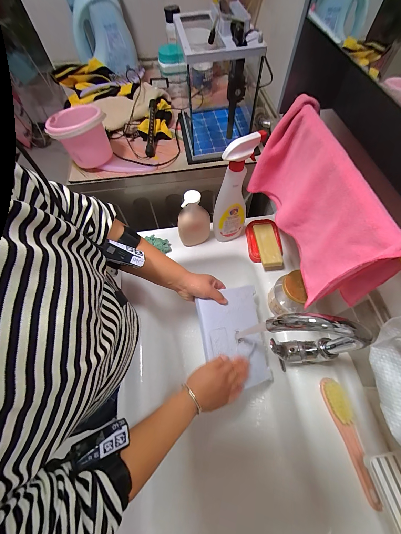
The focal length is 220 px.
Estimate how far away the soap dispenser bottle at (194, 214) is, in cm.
56.6
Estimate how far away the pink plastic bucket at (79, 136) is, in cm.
56.0
